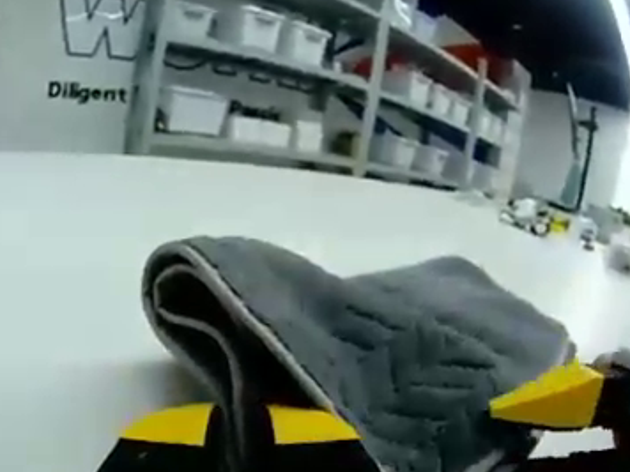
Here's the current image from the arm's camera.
Checking: how far is pixel (252, 105) from my camera right now?
It's roughly 2.74 m from the lens.
Checking: how far is pixel (351, 114) from my camera right now?
It's roughly 3.29 m from the lens.
Checking: how far is pixel (20, 9) from my camera right now?
It's roughly 1.47 m from the lens.
Checking: how far is pixel (57, 409) from my camera right now?
It's roughly 0.13 m from the lens.
Checking: how far is pixel (13, 11) from my camera right now?
It's roughly 1.45 m from the lens.
Checking: how far is pixel (96, 331) from my camera right now?
It's roughly 0.19 m from the lens.
